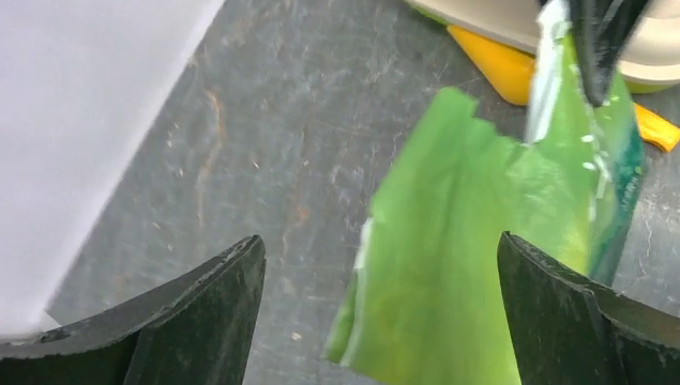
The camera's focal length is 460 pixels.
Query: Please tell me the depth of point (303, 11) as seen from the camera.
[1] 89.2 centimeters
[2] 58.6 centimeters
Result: 2
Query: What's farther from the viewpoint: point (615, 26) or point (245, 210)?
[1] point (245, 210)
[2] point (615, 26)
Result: 1
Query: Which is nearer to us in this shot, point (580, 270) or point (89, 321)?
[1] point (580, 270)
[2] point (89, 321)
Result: 2
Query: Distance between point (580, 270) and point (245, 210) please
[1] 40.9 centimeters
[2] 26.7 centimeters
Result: 1
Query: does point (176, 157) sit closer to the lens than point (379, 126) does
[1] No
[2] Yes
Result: 1
